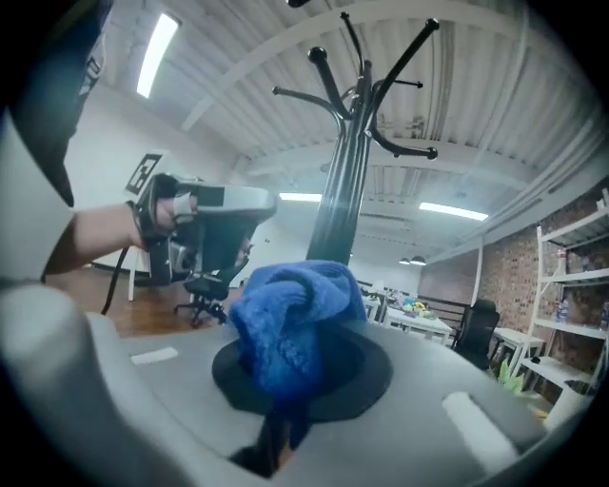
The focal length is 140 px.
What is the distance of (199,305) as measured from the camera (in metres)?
1.600

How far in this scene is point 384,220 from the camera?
3.594 m

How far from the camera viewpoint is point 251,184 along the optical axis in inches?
133.14

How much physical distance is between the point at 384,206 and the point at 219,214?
12.570 feet

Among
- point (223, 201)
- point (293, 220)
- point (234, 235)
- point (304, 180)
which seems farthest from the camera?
point (293, 220)

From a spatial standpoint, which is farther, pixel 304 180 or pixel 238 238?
pixel 304 180

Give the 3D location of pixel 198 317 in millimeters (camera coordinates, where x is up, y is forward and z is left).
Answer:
(-1010, 1493, 1438)

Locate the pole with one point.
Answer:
[343, 190]

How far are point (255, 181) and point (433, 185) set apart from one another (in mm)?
3973

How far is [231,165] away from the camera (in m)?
2.799

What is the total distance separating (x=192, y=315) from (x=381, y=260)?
226.09 inches

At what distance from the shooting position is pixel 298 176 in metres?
3.339

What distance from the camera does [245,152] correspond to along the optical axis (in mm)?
2809

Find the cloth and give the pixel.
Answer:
(285, 309)

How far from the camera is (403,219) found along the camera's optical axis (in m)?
3.278

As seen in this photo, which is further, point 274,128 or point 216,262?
point 274,128

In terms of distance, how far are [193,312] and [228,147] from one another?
3.188 m

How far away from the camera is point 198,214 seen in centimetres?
11.6

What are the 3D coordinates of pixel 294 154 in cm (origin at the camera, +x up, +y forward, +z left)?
(159.4, 241.9, 24.1)
